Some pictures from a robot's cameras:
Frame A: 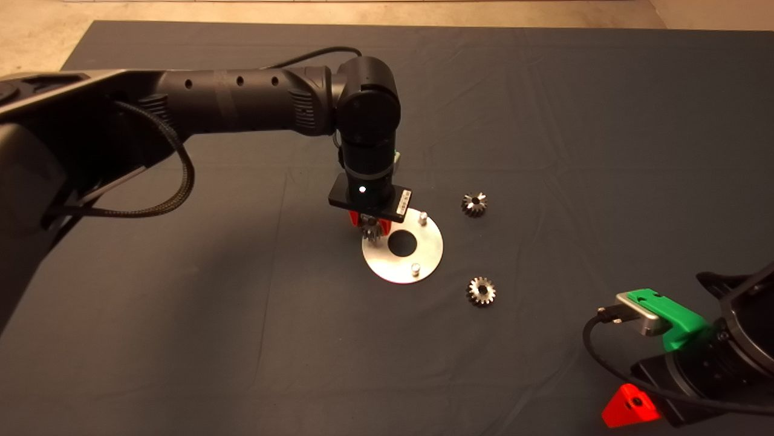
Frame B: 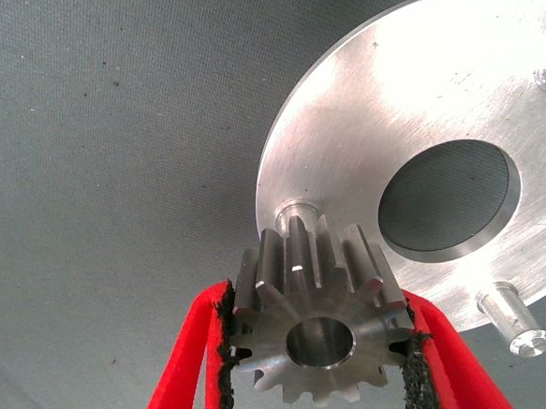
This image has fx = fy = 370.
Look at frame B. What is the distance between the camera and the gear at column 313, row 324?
8.5 cm
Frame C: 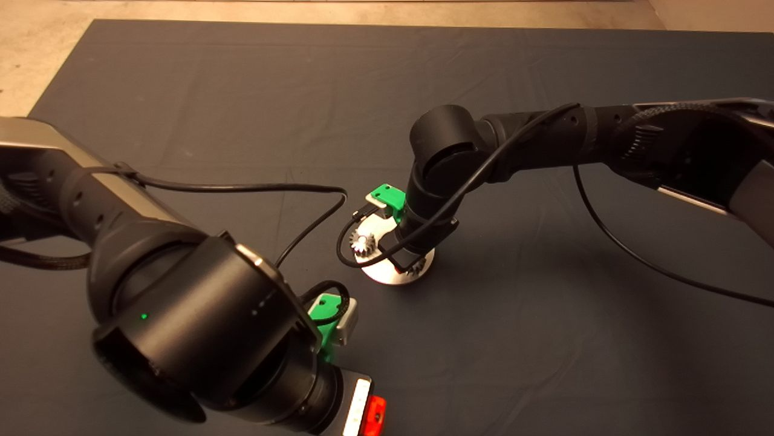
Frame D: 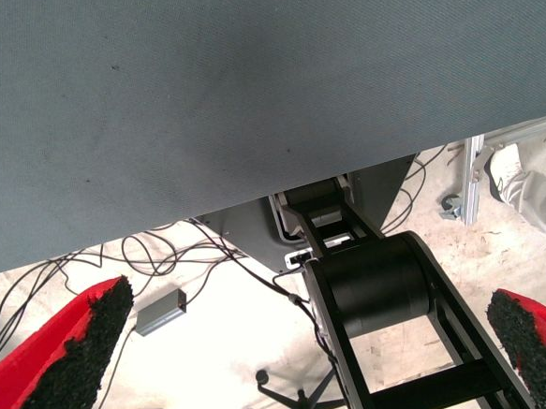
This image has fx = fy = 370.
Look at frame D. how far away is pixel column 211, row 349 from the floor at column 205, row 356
5.1 cm
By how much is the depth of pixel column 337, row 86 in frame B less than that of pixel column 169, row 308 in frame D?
126.4 cm
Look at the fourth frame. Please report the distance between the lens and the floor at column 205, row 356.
165.2 cm
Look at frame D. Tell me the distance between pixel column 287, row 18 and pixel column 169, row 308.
135.6 cm
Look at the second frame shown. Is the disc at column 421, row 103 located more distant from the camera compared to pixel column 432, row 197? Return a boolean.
False
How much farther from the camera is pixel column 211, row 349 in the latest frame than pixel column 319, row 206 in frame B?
150.6 cm
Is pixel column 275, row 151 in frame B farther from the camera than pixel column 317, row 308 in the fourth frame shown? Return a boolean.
False
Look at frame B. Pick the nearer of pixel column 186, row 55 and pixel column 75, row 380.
Pixel column 186, row 55
